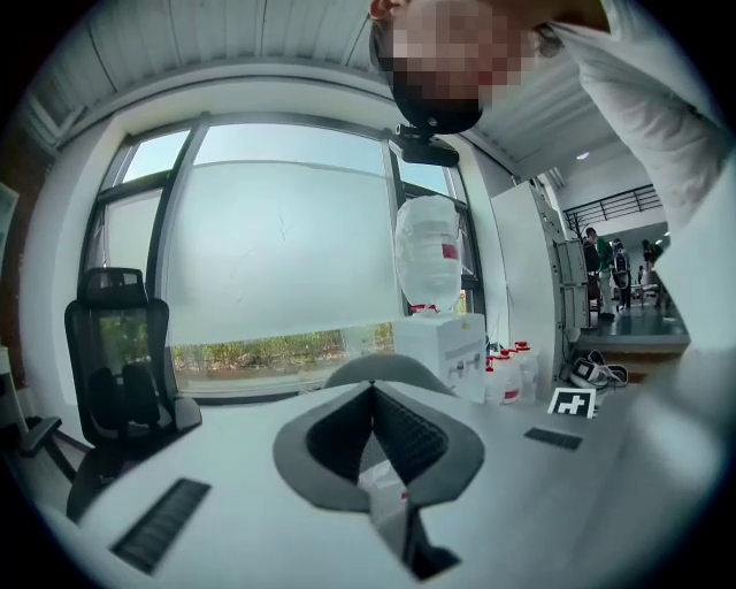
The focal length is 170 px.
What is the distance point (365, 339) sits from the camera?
1.19m

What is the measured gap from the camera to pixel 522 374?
0.91m

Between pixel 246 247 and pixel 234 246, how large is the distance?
0.273 feet

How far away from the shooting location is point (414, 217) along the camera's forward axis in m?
0.63

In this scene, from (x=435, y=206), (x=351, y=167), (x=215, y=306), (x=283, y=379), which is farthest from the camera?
(x=351, y=167)

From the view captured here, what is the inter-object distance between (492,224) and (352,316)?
1.55m

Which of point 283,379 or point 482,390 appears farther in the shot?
point 283,379

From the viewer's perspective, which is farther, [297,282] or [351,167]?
[351,167]

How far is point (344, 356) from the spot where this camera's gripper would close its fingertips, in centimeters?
109.8

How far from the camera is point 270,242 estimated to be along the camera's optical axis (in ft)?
3.20

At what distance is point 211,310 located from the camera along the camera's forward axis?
820mm

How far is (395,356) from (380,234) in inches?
40.96

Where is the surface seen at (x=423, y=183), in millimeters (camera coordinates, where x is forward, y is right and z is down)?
(1551, 562, -1141)

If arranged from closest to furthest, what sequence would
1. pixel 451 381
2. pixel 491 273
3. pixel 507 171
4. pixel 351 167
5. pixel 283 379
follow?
pixel 451 381, pixel 283 379, pixel 351 167, pixel 491 273, pixel 507 171

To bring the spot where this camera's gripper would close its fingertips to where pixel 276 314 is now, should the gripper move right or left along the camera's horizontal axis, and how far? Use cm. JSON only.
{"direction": "left", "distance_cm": 56.2}

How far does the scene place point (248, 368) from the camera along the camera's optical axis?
907 mm

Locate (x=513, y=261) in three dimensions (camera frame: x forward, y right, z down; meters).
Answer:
(1.248, 1.268, -0.291)

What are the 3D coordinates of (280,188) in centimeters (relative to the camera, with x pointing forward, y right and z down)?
(100.1, -60.7, -73.2)

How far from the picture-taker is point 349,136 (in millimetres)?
1235

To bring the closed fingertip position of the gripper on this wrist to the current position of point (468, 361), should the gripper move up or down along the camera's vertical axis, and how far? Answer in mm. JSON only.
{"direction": "down", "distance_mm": 201}

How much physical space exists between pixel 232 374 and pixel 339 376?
3.269 ft

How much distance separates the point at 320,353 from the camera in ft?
3.52

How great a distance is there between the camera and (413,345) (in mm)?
639

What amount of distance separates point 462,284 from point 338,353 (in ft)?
4.15

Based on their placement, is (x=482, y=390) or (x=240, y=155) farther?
(x=240, y=155)

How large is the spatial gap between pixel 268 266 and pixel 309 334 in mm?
494

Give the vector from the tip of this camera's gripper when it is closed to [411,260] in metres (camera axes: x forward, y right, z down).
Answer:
(0.540, 0.155, -0.186)
